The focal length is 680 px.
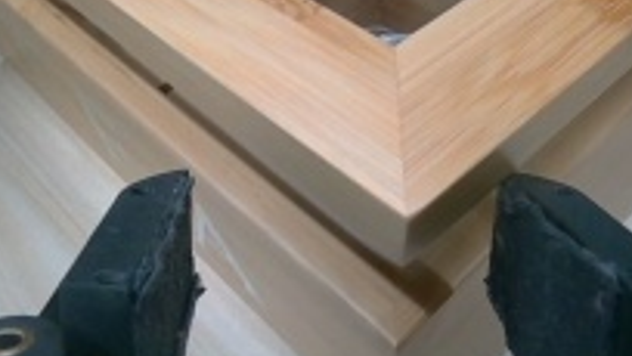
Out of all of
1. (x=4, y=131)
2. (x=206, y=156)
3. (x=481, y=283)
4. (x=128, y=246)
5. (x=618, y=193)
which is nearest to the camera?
(x=128, y=246)

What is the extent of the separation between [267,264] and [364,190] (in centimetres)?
6.8

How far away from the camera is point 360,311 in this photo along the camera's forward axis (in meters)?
0.104

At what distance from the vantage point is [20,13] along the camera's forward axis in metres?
0.183

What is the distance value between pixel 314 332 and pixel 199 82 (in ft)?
0.253

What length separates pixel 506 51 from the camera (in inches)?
3.65

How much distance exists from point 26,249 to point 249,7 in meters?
0.161

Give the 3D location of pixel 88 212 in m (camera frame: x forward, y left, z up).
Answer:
(0.230, 0.079, -0.012)

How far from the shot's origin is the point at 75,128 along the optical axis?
0.244m

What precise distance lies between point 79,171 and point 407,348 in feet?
0.566

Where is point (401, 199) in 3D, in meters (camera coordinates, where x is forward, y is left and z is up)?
(0.080, -0.010, -0.003)

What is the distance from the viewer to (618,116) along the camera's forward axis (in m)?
0.122

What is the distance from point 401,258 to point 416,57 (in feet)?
0.089

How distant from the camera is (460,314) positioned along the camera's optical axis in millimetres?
112

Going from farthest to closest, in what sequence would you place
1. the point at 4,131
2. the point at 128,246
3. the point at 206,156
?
the point at 4,131, the point at 206,156, the point at 128,246

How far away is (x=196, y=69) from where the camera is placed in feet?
0.310

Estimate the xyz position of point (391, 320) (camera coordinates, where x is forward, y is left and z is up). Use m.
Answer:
(0.100, -0.011, -0.021)

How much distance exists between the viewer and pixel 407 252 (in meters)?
0.086

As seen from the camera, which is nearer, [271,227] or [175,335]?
[175,335]

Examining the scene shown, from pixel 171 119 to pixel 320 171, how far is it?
67 millimetres

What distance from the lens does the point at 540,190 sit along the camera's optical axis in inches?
3.50

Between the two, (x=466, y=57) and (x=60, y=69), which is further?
(x=60, y=69)

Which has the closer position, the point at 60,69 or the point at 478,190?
the point at 478,190
